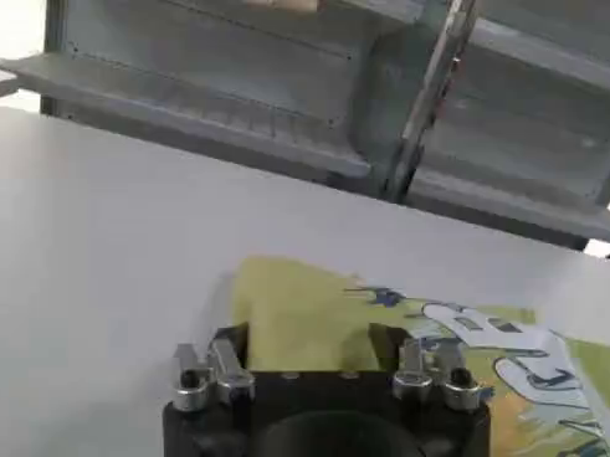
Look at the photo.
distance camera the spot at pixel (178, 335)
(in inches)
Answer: 8.7
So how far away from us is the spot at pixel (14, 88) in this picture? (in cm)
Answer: 58.4
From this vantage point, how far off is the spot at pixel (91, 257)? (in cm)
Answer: 26.0
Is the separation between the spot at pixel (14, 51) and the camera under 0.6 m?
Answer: nope
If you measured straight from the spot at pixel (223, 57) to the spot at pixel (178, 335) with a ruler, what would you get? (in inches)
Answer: 45.9
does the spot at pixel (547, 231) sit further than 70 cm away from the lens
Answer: yep
